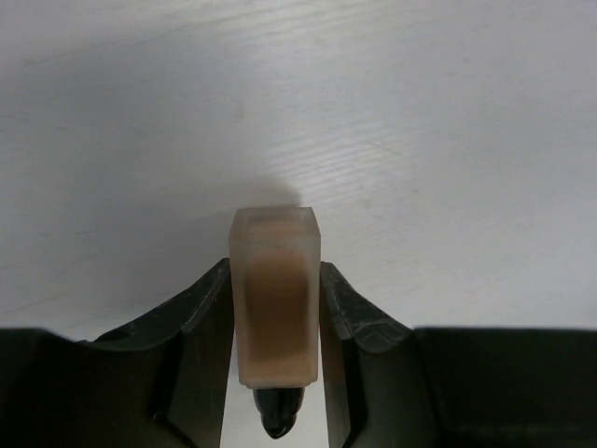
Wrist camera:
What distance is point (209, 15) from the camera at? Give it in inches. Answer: 4.9 inches
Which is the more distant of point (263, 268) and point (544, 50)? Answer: point (544, 50)
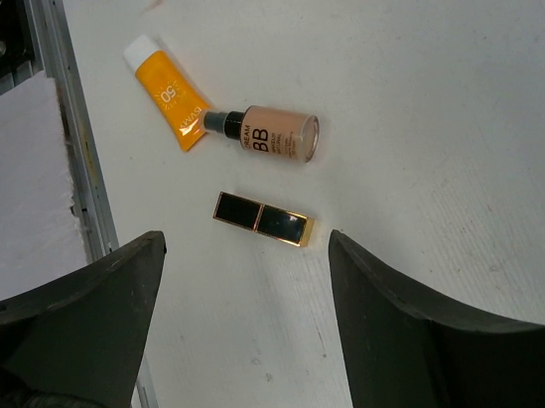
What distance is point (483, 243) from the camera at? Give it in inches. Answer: 10.4 inches
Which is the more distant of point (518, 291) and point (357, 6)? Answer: point (357, 6)
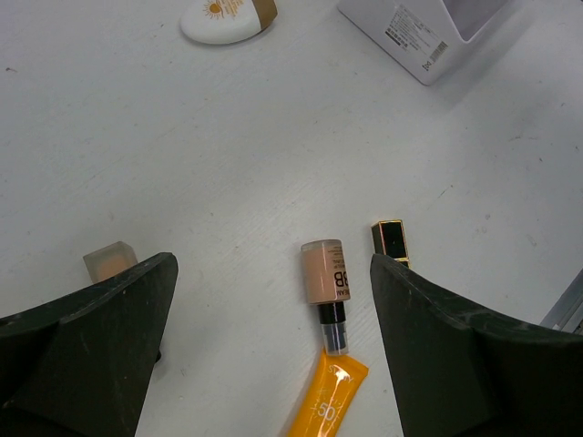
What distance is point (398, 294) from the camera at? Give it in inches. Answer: 4.5 inches
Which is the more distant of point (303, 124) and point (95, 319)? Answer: point (303, 124)
